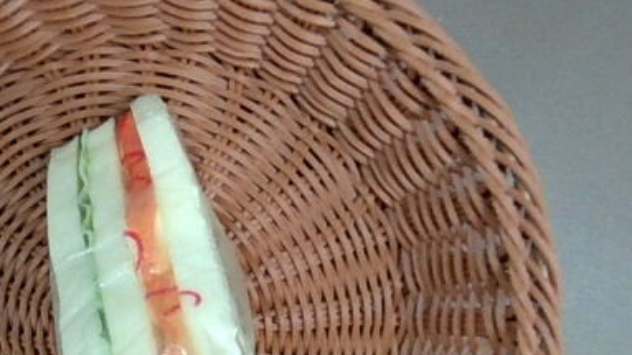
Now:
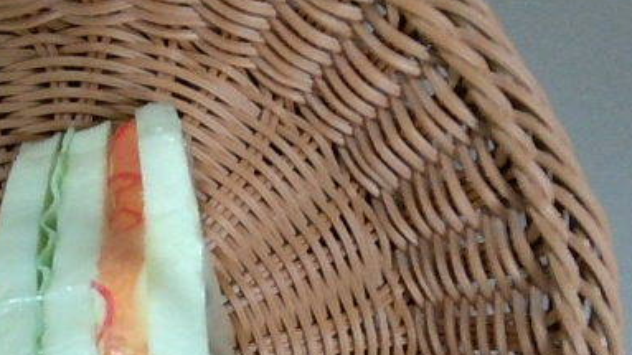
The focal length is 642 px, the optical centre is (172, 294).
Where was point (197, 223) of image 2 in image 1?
[191, 174]
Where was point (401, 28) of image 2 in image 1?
out of view
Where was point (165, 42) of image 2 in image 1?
[142, 47]
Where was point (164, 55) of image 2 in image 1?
[143, 57]
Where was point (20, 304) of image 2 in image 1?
[76, 258]
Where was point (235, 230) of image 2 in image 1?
[228, 179]
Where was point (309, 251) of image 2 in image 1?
[290, 183]
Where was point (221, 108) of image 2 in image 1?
[196, 87]
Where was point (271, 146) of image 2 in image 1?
[241, 107]
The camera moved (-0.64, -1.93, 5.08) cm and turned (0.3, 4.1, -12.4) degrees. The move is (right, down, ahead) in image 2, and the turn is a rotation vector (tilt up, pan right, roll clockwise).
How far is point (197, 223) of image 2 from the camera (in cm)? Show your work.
Match in image 1: (191, 174)
Lens distortion: small
With the camera's turn undone = (191, 174) rotated by (-0.3, -4.1, 12.4) degrees = (170, 179)
Disparity in y = 179 − 223 = -44 px
Pixels from centre = 179 − 294 = -115 px
Depth = (focal length × move down − pixels from centre × move ahead) / disparity = (642 × (-1.93) − (-115) × 5.08) / (-44) = (-1239.06 − (-584.2)) / (-44) = -654.86 / (-44) = 14.9 cm
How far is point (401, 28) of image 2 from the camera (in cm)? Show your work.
Match in image 1: out of view, so can't triangulate
Depth by eye ≈ 15.1 cm
